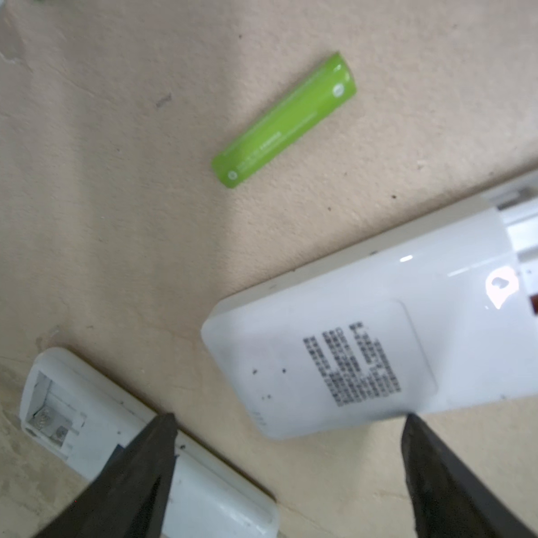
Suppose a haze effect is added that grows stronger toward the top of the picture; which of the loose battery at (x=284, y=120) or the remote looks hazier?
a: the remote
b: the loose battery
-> b
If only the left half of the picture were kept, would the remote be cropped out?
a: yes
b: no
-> a
